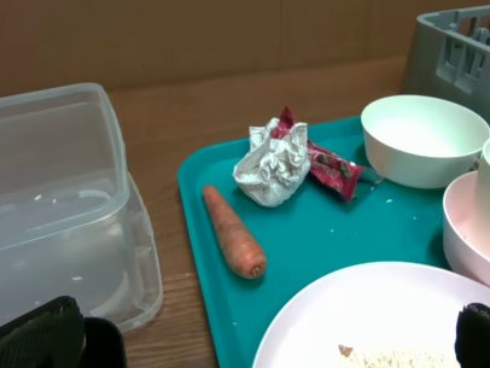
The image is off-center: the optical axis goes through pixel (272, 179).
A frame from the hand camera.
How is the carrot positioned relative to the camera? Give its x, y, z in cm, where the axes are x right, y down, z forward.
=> (-2.2, 5.2, 28.9)
